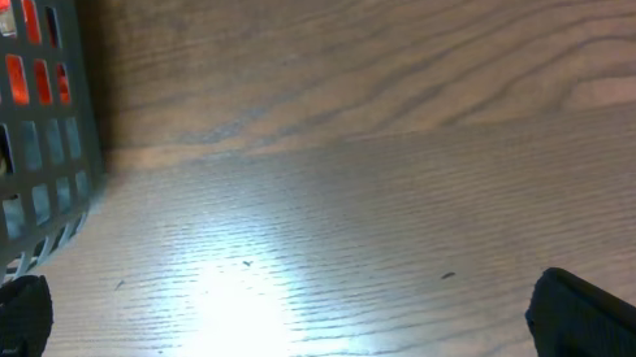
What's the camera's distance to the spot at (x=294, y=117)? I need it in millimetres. 302 mm
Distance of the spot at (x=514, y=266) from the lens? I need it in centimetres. 31.7 cm
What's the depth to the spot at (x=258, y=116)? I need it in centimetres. 30.3 cm
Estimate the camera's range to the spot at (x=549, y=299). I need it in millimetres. 91 mm
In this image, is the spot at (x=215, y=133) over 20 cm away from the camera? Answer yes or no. Yes
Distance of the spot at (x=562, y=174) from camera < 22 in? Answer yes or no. Yes
